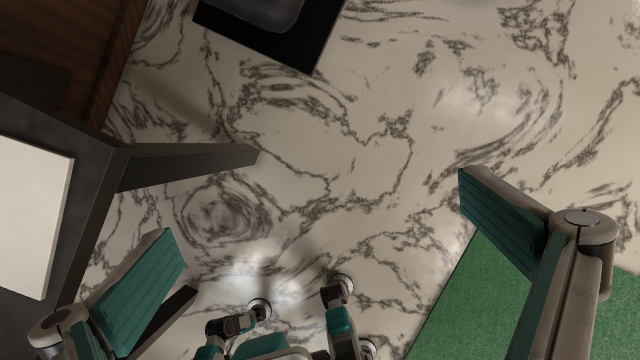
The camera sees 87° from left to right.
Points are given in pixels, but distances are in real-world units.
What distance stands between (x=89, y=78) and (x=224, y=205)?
628 mm

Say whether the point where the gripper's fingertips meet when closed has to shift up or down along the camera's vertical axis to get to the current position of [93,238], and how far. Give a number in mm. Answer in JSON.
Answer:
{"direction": "down", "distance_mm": 70}

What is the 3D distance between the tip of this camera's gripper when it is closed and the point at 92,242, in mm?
497

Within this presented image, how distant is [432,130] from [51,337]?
1166 mm

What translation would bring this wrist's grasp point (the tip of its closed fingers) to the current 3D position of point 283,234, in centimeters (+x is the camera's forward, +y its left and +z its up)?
(107.5, 13.2, -18.2)

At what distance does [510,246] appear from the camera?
0.12 m

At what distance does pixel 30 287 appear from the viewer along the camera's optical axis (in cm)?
49.4

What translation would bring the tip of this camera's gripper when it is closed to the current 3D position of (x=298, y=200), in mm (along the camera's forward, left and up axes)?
(1055, 76, -55)

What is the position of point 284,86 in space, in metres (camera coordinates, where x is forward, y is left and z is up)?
(1.189, 0.125, 0.330)

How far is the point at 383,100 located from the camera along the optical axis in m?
1.16

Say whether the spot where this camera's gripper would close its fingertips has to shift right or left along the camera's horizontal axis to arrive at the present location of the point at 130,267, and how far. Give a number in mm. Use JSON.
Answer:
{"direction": "left", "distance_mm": 75}

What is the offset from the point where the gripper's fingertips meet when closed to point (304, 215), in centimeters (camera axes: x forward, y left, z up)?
(105.9, 5.4, -11.0)

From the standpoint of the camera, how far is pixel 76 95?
1137mm

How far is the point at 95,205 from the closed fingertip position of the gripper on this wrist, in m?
0.45

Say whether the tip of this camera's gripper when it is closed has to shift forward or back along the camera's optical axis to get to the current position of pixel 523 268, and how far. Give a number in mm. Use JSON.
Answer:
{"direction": "back", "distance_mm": 53}

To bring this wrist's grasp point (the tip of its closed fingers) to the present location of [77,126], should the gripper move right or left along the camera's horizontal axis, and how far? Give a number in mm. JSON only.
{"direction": "left", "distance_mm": 342}

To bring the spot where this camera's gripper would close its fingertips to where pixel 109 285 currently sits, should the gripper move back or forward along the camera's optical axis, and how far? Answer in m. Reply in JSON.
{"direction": "back", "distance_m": 0.044}

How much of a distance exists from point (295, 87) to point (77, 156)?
0.81 m

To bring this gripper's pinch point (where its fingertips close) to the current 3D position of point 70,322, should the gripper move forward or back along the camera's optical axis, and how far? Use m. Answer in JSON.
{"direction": "back", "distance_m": 0.061}

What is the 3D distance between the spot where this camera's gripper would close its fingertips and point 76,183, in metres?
0.46
